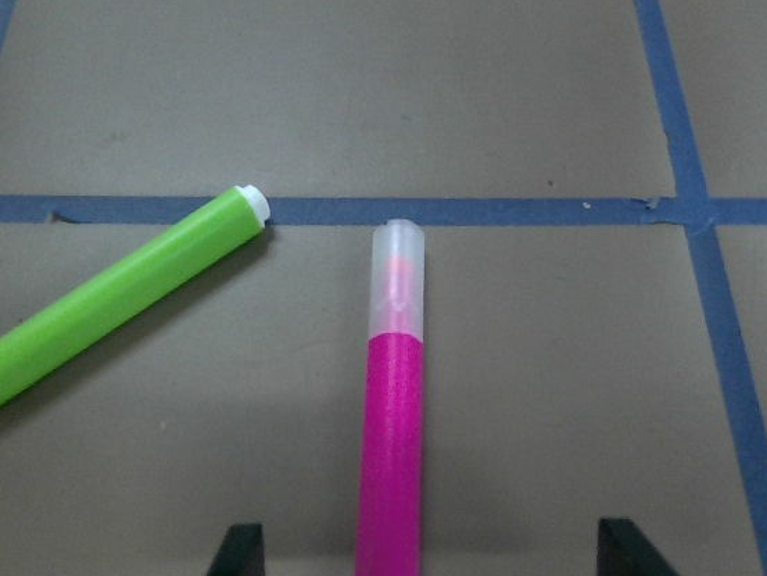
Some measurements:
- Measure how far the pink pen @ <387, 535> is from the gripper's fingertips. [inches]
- 0.4 in away.
